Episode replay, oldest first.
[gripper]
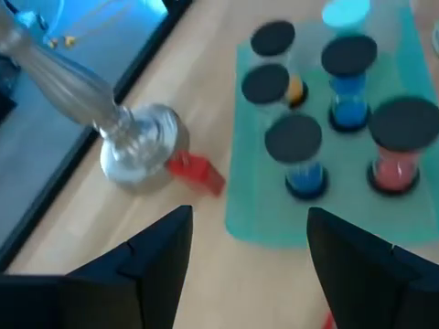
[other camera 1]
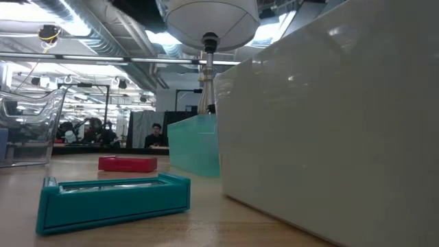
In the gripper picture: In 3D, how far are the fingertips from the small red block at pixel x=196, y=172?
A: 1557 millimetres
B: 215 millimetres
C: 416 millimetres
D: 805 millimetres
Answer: B
